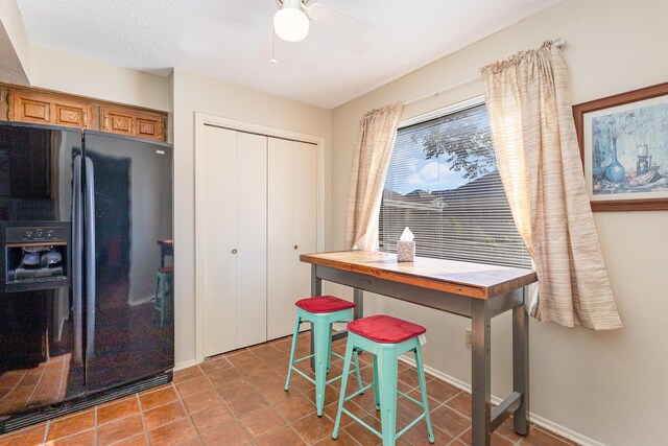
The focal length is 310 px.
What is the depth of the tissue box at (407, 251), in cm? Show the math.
Opposite edges: (406, 240), (406, 262)
True size ≈ 14.5 cm
Apparent size = 262 - 240 = 22 px
Depth = focal length · true size / apparent size = 310 · 14.5 / 22 = 204.3 cm
